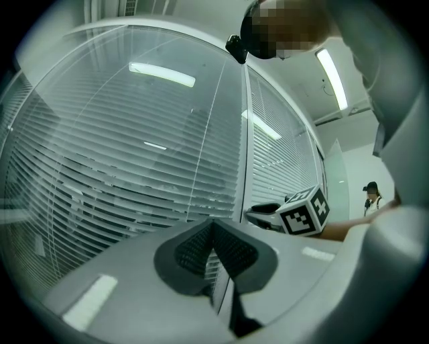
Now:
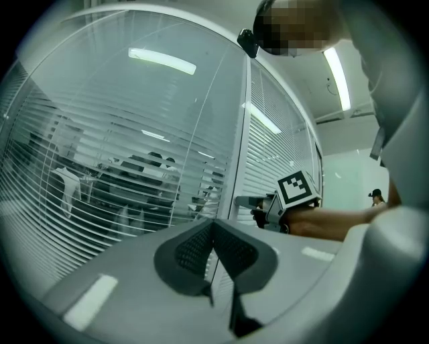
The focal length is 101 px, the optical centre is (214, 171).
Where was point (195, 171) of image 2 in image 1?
[202, 180]
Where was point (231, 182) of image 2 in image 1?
[240, 188]
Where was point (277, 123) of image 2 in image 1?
[277, 129]
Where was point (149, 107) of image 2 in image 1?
[155, 118]
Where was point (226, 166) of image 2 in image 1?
[234, 172]
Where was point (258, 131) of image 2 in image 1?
[261, 138]
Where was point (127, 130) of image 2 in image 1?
[134, 139]
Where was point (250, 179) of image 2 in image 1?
[258, 184]
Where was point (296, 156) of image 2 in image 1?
[299, 160]
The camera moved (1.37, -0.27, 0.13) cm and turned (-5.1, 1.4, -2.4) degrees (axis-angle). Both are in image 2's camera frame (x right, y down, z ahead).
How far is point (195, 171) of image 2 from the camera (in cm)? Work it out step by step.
Match in image 1: (202, 180)
Lens distortion: small
With the camera's turn undone = (202, 180) rotated by (5.1, -1.4, 2.4) degrees = (199, 170)
Disparity in x = 199 − 195 = 4 px, too small to triangulate
Estimated depth ≈ 28.3 cm
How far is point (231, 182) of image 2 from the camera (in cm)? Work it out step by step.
Match in image 1: (240, 188)
Lens distortion: small
With the camera's turn undone = (240, 188) rotated by (5.1, -1.4, 2.4) degrees = (237, 180)
Disparity in x = 237 − 231 = 6 px, too small to triangulate
Estimated depth ≈ 32.4 cm
